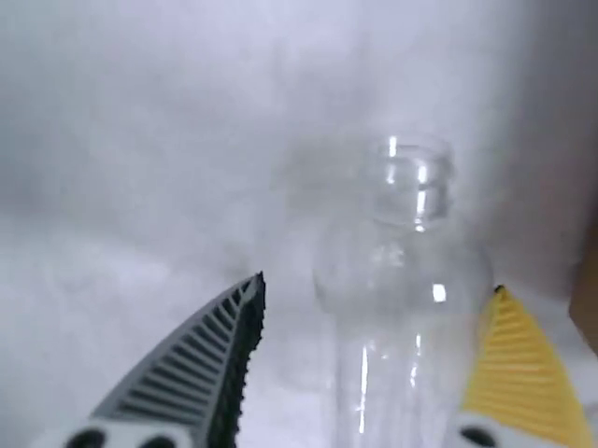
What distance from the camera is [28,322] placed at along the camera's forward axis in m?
0.13

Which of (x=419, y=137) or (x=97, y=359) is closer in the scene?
(x=419, y=137)

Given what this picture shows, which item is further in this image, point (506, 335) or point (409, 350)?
point (409, 350)

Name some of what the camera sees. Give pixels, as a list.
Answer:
- clear bottle [402, 271]

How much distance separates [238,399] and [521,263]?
0.09 m

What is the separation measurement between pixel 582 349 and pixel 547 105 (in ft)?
0.30

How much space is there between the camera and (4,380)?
0.470 ft

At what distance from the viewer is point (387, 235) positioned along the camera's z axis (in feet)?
0.40

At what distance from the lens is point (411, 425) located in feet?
0.51

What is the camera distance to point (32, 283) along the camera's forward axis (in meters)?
0.12

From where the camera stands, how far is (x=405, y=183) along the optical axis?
0.373ft

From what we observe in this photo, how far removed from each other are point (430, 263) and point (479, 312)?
2.2cm

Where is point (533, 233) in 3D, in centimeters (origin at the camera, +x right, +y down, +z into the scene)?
(6.7, 0.3, 12.3)

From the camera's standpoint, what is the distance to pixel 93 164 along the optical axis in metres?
0.11

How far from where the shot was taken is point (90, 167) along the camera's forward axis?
0.11 metres

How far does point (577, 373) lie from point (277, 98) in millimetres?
145

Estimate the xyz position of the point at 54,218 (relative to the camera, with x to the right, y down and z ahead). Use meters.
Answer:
(-0.067, -0.002, 0.115)

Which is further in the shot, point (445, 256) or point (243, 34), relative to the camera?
point (445, 256)
